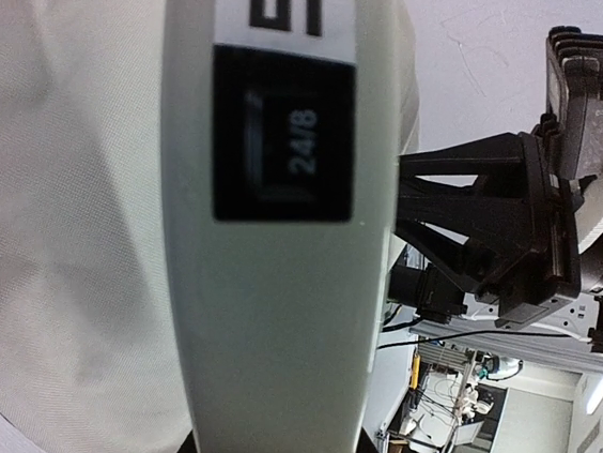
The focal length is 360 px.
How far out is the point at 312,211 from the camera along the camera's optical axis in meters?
0.048

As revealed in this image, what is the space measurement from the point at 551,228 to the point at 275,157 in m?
0.154

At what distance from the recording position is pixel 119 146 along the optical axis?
0.122 m

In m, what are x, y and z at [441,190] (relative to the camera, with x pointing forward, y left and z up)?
(0.200, -0.081, 0.021)

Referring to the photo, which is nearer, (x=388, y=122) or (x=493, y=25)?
(x=388, y=122)

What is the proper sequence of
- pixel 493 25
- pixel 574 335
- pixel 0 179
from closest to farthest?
pixel 0 179
pixel 574 335
pixel 493 25

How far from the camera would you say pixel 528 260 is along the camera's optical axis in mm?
144

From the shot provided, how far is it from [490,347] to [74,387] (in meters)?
0.829

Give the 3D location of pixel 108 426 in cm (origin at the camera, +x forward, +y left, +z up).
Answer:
(13.9, 9.1, -9.6)

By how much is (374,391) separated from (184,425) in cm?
67.2

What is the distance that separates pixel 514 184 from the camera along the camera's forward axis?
0.170 m

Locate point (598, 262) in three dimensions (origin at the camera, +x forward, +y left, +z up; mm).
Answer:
(154, -163, -20)

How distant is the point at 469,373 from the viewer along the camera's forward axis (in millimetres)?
2657

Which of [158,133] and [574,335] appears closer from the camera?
[158,133]

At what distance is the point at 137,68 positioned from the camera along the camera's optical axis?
0.412 ft

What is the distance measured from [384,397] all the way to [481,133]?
1.884ft

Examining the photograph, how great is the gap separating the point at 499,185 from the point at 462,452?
595.0 cm

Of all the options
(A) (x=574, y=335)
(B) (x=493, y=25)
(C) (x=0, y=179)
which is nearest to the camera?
(C) (x=0, y=179)

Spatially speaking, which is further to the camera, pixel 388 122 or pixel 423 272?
pixel 423 272

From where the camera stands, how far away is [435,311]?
1.631ft

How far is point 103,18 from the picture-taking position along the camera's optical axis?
11.6cm

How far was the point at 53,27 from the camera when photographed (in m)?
0.108

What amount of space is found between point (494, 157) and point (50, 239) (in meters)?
0.204
